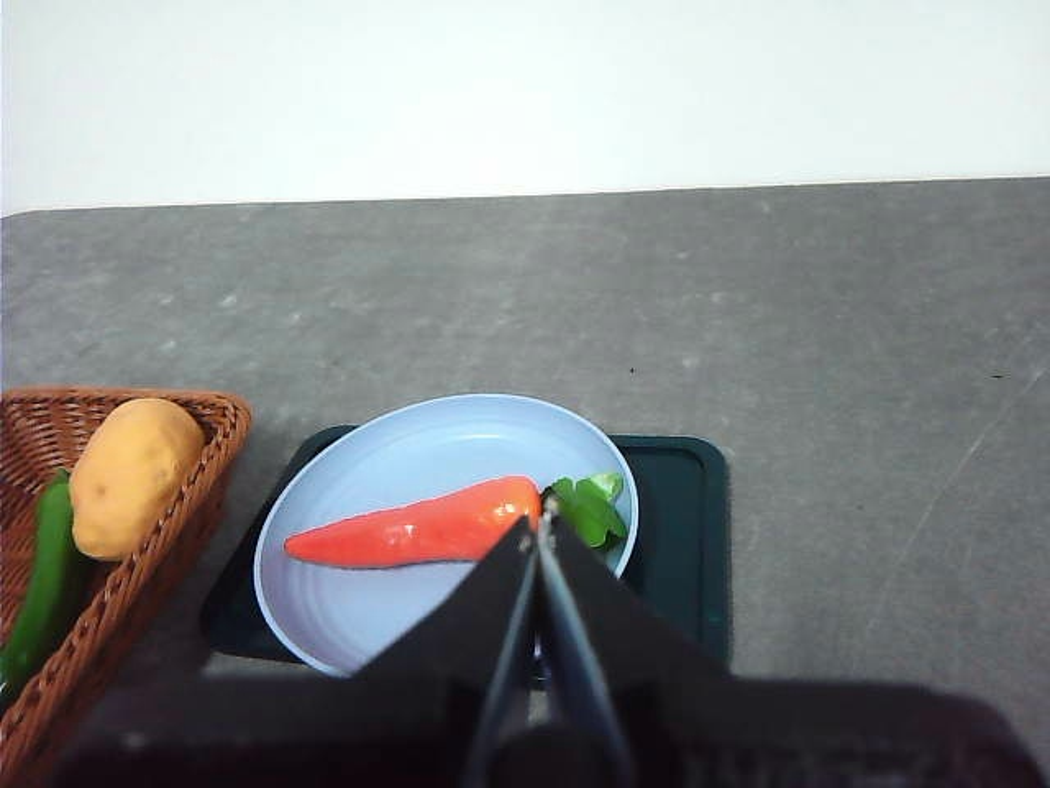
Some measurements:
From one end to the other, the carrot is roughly 5 inches.
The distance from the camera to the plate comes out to 18 inches.
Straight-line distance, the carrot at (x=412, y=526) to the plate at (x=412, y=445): 3 inches.
